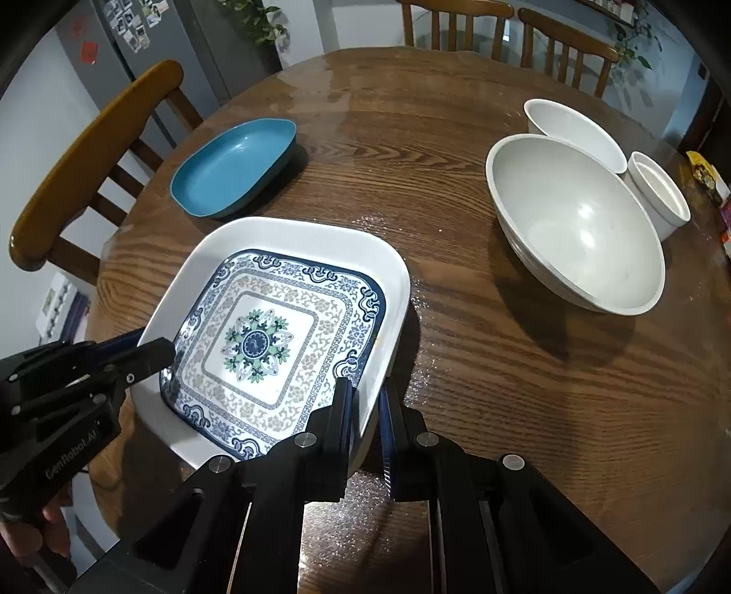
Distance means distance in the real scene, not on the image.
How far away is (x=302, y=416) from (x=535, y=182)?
21.6 cm

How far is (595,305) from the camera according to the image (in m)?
0.098

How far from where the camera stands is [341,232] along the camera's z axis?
0.149 meters

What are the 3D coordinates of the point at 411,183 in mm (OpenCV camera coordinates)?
(38, -102, 205)

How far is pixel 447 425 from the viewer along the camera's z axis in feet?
0.460

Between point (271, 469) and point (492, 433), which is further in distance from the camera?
point (492, 433)

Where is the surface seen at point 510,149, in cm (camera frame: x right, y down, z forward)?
(9.6, -10.7, 14.3)

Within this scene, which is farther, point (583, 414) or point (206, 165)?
point (206, 165)

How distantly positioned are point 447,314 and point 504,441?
0.083 metres

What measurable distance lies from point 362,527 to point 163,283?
0.773 ft

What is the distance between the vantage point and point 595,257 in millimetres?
155

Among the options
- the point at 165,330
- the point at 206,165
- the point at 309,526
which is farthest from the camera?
the point at 206,165

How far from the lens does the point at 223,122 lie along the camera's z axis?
11.76 inches

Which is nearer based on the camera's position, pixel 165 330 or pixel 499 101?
pixel 165 330

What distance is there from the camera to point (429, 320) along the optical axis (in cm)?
16.3

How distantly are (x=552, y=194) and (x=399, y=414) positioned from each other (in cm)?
19.5

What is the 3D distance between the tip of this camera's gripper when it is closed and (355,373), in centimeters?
1.0

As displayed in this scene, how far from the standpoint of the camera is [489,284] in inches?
6.58

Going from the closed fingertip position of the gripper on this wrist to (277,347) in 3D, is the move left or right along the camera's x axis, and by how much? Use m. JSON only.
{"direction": "left", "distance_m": 0.047}

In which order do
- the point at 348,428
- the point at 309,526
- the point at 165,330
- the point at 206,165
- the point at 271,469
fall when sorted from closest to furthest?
the point at 271,469
the point at 348,428
the point at 309,526
the point at 165,330
the point at 206,165

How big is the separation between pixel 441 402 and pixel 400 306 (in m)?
0.059

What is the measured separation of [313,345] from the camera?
0.473ft

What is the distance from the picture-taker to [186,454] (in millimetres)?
123

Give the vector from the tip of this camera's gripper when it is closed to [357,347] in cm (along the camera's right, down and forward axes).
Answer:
(-0.4, -1.9, 1.1)

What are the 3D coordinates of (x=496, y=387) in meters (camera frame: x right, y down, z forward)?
(0.076, 0.043, 0.144)

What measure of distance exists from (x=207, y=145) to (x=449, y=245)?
0.271m

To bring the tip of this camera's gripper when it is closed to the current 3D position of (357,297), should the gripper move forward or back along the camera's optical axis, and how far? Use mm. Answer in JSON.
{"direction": "forward", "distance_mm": 21}
